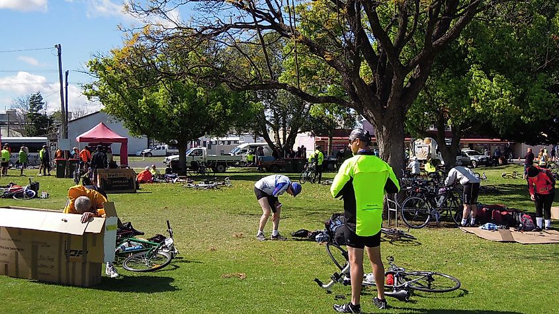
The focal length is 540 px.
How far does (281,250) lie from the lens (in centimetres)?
935

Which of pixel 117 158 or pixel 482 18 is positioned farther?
pixel 117 158

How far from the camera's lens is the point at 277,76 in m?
31.2

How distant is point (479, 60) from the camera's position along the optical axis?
19172 mm

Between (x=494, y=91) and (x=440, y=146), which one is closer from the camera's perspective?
(x=494, y=91)

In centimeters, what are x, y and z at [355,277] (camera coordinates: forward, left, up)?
(545, -76, -121)

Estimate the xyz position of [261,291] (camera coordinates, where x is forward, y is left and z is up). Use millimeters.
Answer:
(6551, 215, -1628)

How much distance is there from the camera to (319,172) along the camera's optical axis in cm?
2634

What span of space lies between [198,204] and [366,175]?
12.0 meters

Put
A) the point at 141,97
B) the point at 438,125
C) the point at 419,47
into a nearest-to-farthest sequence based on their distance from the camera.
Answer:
the point at 419,47 → the point at 438,125 → the point at 141,97

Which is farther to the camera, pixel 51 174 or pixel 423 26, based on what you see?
pixel 51 174

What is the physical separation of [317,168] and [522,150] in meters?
51.0

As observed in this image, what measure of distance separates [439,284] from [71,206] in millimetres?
4866

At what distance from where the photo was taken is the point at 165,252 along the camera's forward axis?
25.6 ft

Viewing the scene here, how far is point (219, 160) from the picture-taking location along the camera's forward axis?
36594mm

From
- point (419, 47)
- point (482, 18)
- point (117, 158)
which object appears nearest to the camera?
point (482, 18)

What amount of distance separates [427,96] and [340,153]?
32268 mm

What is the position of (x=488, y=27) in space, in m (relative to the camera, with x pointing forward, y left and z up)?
(20.03, -7.71, 4.78)

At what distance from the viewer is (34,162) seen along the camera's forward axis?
45.5m

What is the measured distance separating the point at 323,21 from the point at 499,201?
28.8 feet

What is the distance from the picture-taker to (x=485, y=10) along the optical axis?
14.9 m

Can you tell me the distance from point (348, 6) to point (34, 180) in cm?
1903

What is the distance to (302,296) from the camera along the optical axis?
20.9ft
